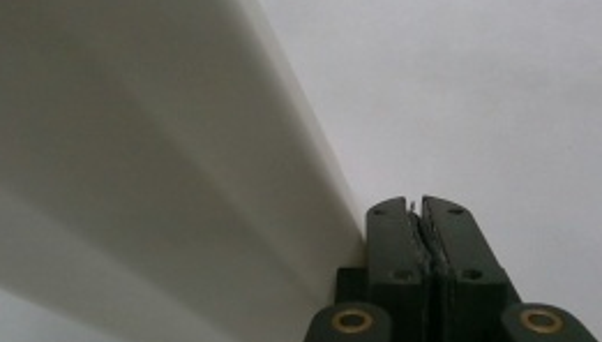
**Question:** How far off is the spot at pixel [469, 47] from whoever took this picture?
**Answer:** About 16.6 centimeters.

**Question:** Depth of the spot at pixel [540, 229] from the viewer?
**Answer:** About 12.4 centimeters.

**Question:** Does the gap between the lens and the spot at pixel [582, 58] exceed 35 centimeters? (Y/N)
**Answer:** N.

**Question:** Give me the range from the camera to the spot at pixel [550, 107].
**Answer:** About 14.4 centimeters.

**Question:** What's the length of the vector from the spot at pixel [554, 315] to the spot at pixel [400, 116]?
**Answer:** About 10.1 centimeters.

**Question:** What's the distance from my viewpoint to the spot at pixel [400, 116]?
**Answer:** About 16.0 centimeters.

